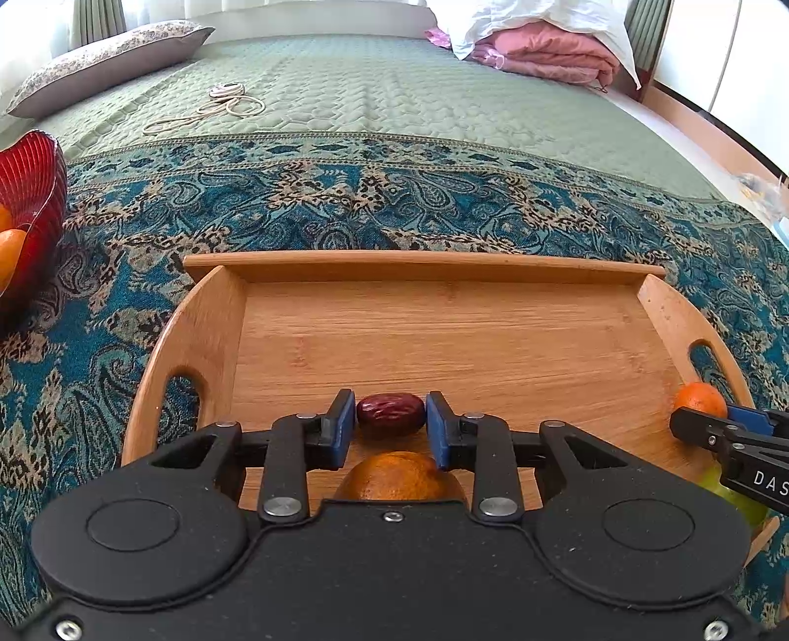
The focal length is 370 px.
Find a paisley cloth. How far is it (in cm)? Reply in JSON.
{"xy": [444, 197], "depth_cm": 31.8}
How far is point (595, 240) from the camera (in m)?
0.312
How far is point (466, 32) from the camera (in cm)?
85.8
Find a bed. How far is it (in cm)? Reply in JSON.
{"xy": [395, 89], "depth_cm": 57.7}
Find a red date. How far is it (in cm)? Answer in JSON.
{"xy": [391, 413], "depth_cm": 14.5}
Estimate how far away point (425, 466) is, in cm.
11.4
